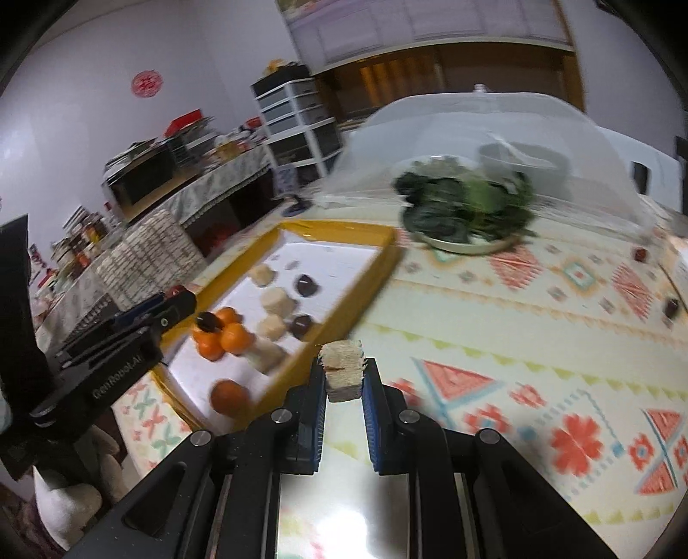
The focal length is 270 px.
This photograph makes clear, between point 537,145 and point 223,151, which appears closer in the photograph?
point 537,145

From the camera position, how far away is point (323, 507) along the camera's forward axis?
5.89 inches

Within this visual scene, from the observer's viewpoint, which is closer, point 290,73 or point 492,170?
point 492,170

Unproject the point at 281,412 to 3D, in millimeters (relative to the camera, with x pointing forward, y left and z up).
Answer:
(79, 19, -37)

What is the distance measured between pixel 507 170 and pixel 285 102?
138.7 centimetres

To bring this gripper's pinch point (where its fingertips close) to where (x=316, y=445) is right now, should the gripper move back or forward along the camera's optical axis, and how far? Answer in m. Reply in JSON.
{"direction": "back", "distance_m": 0.059}

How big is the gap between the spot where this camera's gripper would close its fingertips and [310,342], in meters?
0.098

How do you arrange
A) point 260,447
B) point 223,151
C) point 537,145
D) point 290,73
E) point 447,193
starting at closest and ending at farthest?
point 260,447 < point 447,193 < point 537,145 < point 290,73 < point 223,151

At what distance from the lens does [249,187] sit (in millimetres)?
1687

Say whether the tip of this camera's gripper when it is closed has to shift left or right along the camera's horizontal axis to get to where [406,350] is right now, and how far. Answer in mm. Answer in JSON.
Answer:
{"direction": "right", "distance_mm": 61}

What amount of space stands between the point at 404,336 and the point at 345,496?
0.156 m

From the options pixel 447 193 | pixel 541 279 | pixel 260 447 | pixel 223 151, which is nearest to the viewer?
pixel 260 447

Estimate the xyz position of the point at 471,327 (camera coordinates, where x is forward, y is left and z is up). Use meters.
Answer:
(0.230, -0.127, -0.029)

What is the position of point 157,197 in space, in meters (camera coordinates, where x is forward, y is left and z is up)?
(1.052, 0.935, 0.512)

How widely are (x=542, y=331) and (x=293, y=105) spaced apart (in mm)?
1549

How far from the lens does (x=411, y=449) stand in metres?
0.065

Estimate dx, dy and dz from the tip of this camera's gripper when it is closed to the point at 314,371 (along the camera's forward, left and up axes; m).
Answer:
(-0.025, 0.011, 0.006)

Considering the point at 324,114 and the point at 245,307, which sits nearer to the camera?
the point at 245,307

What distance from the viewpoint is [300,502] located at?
0.512 feet

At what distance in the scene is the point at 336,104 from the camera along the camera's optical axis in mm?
1396

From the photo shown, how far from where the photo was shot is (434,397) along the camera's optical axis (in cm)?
19.3

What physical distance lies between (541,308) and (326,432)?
241mm

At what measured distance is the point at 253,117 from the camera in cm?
162.5

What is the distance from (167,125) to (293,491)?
2134 millimetres

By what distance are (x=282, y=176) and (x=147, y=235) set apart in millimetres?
664

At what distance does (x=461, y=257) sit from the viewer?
0.307 meters

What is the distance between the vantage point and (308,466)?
0.065 m
